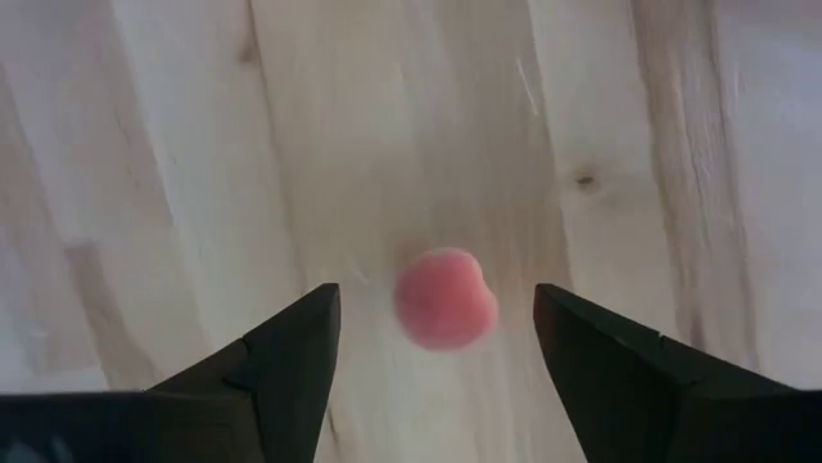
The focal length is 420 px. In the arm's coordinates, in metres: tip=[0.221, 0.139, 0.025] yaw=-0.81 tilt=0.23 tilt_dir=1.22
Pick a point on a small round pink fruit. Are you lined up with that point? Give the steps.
Small round pink fruit: at (446, 299)
Spot straight below the gripper: (450, 273)
Error right in the image ≈ -0.001 m
Error up in the image ≈ -0.007 m
Image right, in the arm's axes = (cos(yaw), sin(yaw)) = (cos(-0.81), sin(-0.81)) = (0.689, -0.724)
Image up, in the arm's axes = (-sin(yaw), cos(yaw)) = (0.724, 0.689)
Move = error right × image right + error up × image up = -0.001 × (0.689, -0.724) + (-0.007) × (0.724, 0.689) = (-0.006, -0.004) m
Goal = tip + move = (0.221, 0.139) + (-0.006, -0.004) = (0.215, 0.135) m
Length of the move = √((-0.006)² + (-0.004)²) = 0.007 m
Lined up (within 0.02 m)? 0.007 < 0.02, so yes
